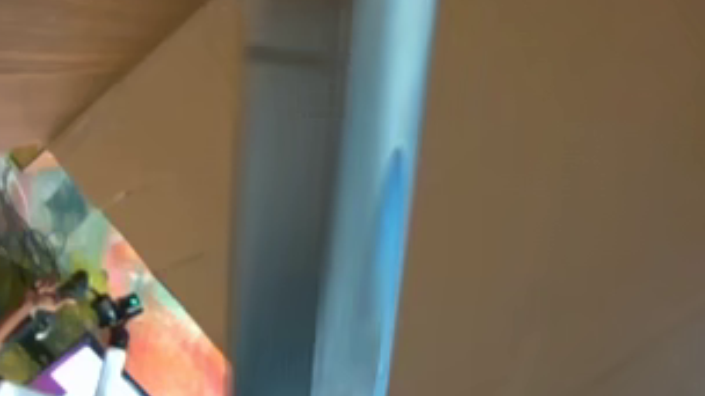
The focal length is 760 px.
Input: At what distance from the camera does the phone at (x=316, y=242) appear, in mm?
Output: Around 56 mm.
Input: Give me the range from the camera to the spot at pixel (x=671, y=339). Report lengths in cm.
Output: Around 87.6 cm.
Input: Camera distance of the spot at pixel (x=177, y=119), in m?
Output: Around 0.946 m.
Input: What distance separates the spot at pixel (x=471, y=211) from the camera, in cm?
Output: Around 89.4 cm.
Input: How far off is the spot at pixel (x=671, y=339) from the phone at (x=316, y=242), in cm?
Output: Around 91.8 cm.
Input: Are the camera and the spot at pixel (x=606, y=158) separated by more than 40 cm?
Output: Yes.
